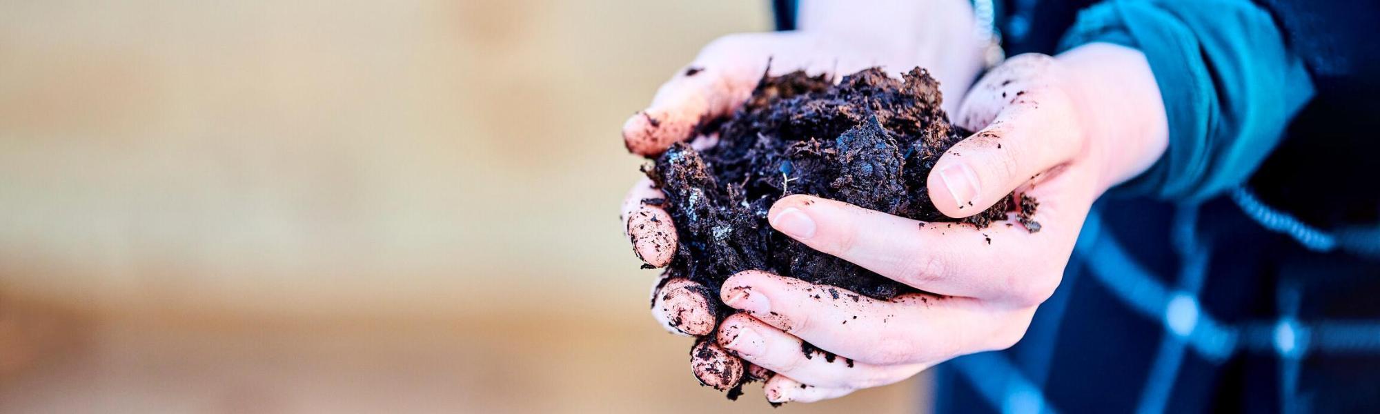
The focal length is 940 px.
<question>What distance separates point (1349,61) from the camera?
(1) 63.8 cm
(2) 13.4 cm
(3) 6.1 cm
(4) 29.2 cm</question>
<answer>(4) 29.2 cm</answer>
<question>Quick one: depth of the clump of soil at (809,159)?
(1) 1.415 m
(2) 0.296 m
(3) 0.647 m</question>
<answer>(2) 0.296 m</answer>
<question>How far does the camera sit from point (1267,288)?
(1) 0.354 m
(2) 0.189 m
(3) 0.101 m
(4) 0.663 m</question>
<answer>(1) 0.354 m</answer>
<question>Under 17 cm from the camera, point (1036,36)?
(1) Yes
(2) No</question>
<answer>(2) No</answer>
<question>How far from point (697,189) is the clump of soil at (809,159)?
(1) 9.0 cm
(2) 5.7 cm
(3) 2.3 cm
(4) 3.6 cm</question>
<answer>(4) 3.6 cm</answer>
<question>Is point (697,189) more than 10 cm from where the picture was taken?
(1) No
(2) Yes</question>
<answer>(2) Yes</answer>
